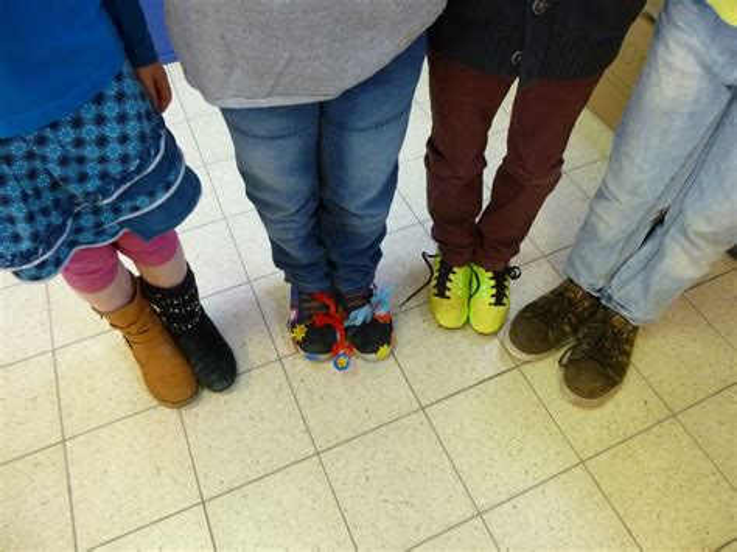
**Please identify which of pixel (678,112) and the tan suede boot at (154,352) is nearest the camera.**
pixel (678,112)

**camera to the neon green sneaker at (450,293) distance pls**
5.2 feet

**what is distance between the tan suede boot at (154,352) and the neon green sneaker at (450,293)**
1.9 feet

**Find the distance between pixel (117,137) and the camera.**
3.6 feet

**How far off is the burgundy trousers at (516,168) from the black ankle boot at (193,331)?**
2.2 feet

